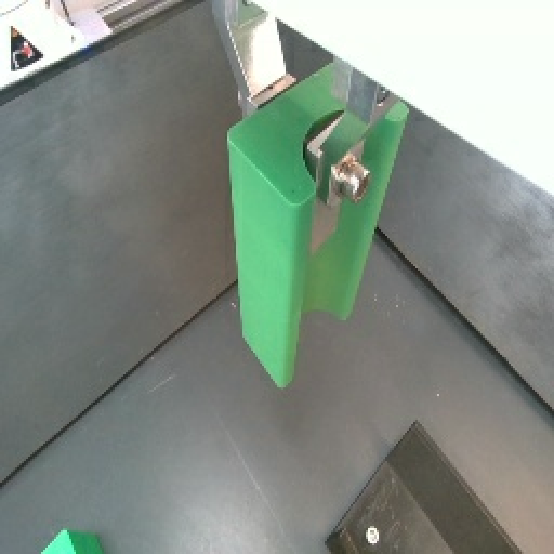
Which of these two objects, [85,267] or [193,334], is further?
[193,334]

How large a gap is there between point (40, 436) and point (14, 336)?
7.5 cm

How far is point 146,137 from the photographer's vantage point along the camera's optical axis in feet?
1.077

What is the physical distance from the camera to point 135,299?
1.115 ft

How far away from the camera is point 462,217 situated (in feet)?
1.189

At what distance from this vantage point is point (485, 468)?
1.016 ft

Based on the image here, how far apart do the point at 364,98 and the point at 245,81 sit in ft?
0.182

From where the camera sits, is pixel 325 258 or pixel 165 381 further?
pixel 165 381

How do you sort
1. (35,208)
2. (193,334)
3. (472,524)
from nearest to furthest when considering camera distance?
1. (472,524)
2. (35,208)
3. (193,334)

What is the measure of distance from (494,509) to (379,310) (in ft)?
0.554

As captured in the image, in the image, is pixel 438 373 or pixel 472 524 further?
pixel 438 373

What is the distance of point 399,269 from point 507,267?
0.350 feet

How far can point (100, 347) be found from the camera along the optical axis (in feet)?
1.083

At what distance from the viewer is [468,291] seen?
1.176 feet

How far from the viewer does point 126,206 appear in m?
0.327

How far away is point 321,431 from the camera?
0.326 meters

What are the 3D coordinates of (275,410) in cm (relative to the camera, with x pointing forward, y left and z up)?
(33.5, -0.5, -9.7)

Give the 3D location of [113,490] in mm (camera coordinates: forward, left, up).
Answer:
(307, 143, -145)

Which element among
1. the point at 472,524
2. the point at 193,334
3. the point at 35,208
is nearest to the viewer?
the point at 472,524

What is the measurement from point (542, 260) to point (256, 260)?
0.322m

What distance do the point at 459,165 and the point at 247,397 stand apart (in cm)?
29.3

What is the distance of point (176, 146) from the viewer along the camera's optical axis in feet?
1.123

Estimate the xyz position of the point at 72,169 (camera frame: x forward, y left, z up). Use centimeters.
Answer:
(30.3, 17.9, 7.4)
